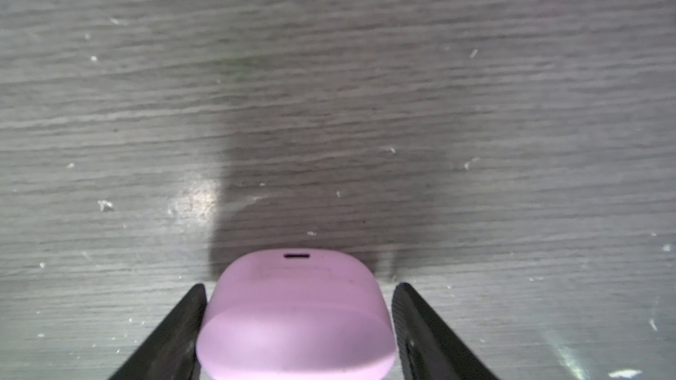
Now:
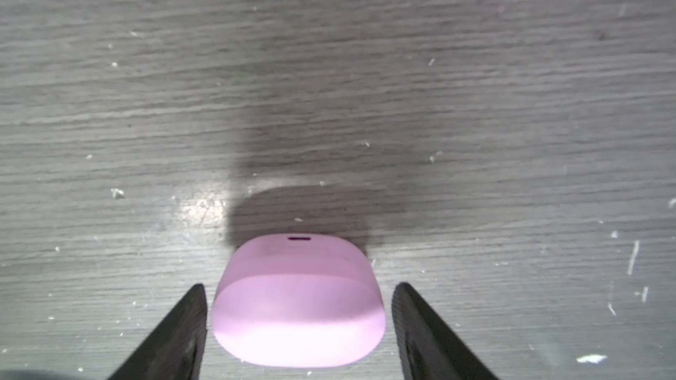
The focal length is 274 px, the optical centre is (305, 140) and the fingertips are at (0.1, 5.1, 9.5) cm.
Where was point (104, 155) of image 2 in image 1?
[88, 163]
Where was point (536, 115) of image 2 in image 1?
[592, 116]
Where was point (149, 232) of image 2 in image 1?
[143, 247]
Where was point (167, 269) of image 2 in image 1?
[165, 285]
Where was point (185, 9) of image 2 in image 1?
out of view
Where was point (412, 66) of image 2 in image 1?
[450, 59]
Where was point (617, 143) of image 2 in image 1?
out of view
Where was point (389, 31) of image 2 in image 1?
[425, 16]
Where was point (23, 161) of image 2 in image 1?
out of view
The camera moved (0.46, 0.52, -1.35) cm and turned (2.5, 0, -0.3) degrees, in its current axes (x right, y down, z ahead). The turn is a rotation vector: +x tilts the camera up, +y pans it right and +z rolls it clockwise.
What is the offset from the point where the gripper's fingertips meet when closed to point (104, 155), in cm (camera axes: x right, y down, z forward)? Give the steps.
In image 1: (88, 163)
Lens distortion: small
Corrected for the turn = (88, 163) rotated by (-2.5, 0, 0.3) degrees = (87, 174)
Shift in y = 174 - 155 = 19 px
Pixels from centre = 174 - 140 = 34 px
Depth = (focal length * move down - pixels from centre * move ahead) / shift = (274 * 0.52 - 34 * (-1.35)) / 19 = (142.48 - (-45.9)) / 19 = 188.38 / 19 = 9.9 cm
Right of the camera = (x - centre x) * depth / focal length = (104 - 305) * 9.9 / 274 = -7.3 cm
Down from the camera = (y - centre y) * depth / focal length = (155 - 140) * 9.9 / 274 = 0.5 cm
Offset = (right, down, depth) - fingertips = (-7.3, 0.5, 9.9) - (0.1, 5.1, 9.5) = (-7.4, -4.6, 0.4) cm
Is that point where the fingertips would close? no
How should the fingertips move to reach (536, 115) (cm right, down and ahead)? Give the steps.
In image 1: (592, 116)
Lens distortion: small
Corrected for the turn = (592, 116) rotated by (-2.5, 0, 0.3) degrees = (591, 130)
Shift in x = 591 - 536 = 55 px
Pixels from centre = 591 - 305 = 286 px
Depth = (focal length * move right - pixels from centre * move ahead) / shift = (274 * 0.46 - 286 * (-1.35)) / 55 = (126.04 - (-386.1)) / 55 = 512.14 / 55 = 9.3 cm
Right of the camera = (x - centre x) * depth / focal length = (536 - 305) * 9.3 / 274 = 7.8 cm
Down from the camera = (y - centre y) * depth / focal length = (115 - 140) * 9.3 / 274 = -0.8 cm
Offset = (right, down, depth) - fingertips = (7.8, -0.8, 9.3) - (0.1, 5.1, 9.5) = (7.7, -5.9, -0.2) cm
Is that point where the fingertips would close? no
